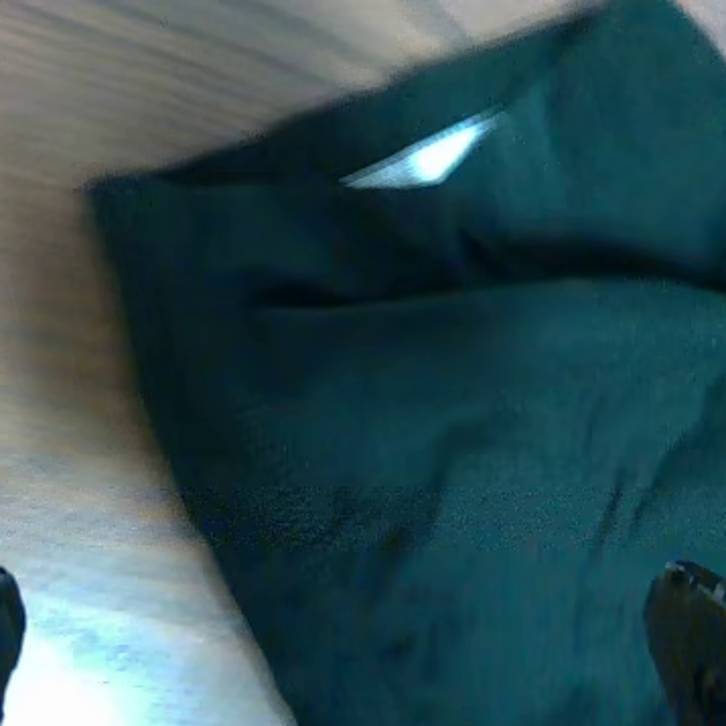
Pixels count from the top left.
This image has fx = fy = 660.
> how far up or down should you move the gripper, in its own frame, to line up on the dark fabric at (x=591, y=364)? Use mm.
38 millimetres down
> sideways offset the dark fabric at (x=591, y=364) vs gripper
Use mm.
97 millimetres right
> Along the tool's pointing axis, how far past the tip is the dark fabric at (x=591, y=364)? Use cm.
15.7 centimetres
